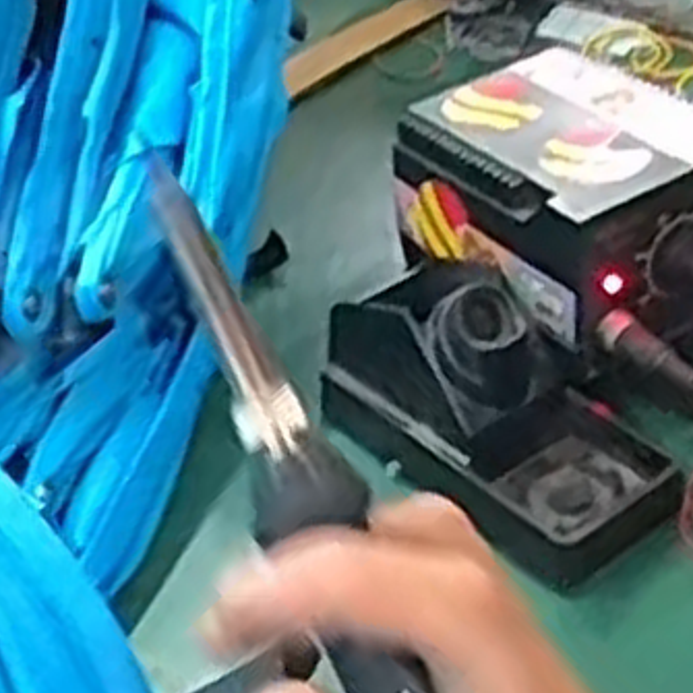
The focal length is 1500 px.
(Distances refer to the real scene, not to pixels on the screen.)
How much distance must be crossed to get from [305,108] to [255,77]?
18.6 cm

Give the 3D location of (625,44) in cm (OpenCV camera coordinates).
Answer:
(15.3, -16.5, 81.9)

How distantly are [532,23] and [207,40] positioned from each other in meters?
0.286

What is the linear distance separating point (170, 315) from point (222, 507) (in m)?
0.089

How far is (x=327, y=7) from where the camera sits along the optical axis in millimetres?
899

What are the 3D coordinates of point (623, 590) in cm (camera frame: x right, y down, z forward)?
(10.2, 9.0, 54.6)

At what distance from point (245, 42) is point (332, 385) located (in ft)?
0.476

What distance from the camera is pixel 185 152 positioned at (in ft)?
2.016

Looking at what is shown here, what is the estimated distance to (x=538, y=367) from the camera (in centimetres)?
59.6

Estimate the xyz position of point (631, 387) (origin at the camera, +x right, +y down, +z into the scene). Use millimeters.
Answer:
(119, 17, 617)

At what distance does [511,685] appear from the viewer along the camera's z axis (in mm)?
266

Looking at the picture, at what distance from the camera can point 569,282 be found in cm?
60.6

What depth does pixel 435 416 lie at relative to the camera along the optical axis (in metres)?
0.593

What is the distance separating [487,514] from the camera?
0.567 meters

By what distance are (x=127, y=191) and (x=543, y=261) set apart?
16.7 cm

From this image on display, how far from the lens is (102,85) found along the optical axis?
0.606m

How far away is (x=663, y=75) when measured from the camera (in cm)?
80.2
